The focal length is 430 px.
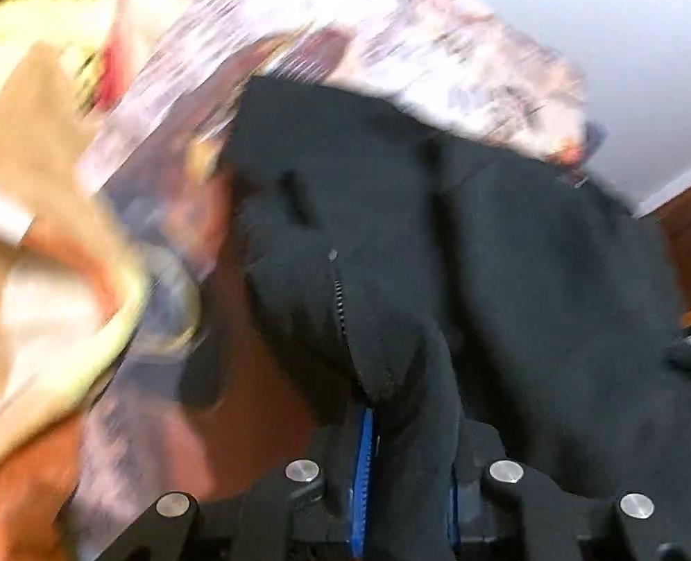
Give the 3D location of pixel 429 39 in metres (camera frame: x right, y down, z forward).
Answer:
(0.119, -0.374, 0.573)

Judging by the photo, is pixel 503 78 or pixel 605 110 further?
pixel 605 110

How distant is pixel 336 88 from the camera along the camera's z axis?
14.74 inches

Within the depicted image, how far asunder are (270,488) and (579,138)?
0.932 m

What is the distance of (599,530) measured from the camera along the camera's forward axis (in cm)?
6.0

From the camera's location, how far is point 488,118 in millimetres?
422

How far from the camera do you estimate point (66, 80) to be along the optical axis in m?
0.258

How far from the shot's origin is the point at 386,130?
0.368m

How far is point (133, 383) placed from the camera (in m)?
0.237

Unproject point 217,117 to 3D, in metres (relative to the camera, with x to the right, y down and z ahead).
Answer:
(-0.120, -0.147, 0.357)

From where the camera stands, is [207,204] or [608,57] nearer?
[207,204]

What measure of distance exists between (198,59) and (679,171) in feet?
7.984

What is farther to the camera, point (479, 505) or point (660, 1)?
point (660, 1)

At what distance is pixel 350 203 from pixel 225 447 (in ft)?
0.625

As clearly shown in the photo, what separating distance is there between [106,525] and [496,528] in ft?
0.757

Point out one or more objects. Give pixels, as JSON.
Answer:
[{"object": "black zip jacket", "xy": [517, 280]}]

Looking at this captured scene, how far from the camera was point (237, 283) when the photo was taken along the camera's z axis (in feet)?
0.972

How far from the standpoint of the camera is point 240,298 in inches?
11.47
